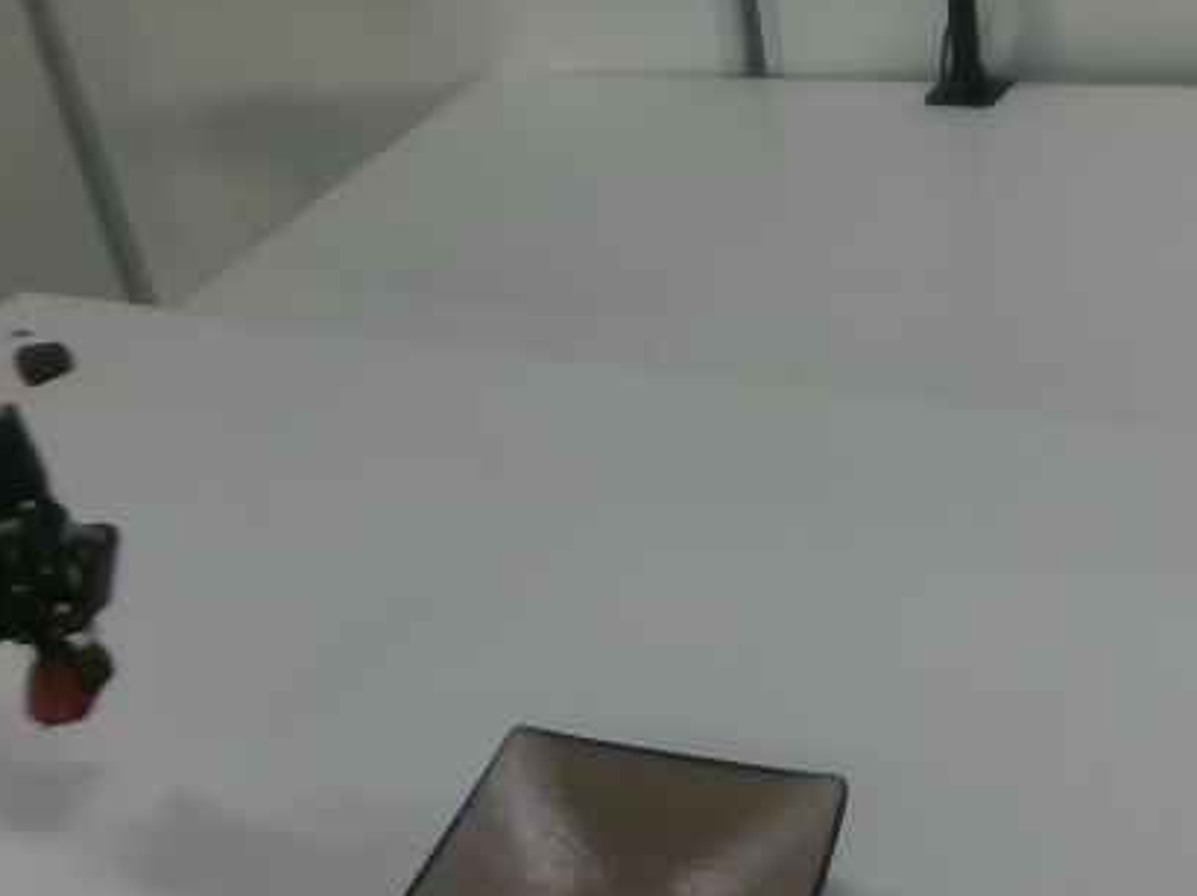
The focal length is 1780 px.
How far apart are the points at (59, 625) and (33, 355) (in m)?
0.17
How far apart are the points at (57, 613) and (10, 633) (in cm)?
4.6
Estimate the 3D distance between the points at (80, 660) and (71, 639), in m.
0.01
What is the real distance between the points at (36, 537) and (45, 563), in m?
0.02
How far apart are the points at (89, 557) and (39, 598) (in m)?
0.05
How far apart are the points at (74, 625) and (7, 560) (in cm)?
5.8
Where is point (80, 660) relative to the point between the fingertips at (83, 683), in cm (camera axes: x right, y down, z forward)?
0.3, -1.7, -1.8
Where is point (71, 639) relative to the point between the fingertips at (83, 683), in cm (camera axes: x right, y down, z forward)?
-0.1, -3.0, -2.2
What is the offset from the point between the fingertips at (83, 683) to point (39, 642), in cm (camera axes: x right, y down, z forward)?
-2.3, -2.7, -1.5
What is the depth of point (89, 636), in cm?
109.8
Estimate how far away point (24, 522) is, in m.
1.06
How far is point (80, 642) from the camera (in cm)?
109.0
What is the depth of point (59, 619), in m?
1.08
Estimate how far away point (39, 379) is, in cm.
104.1
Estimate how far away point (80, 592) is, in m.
1.07
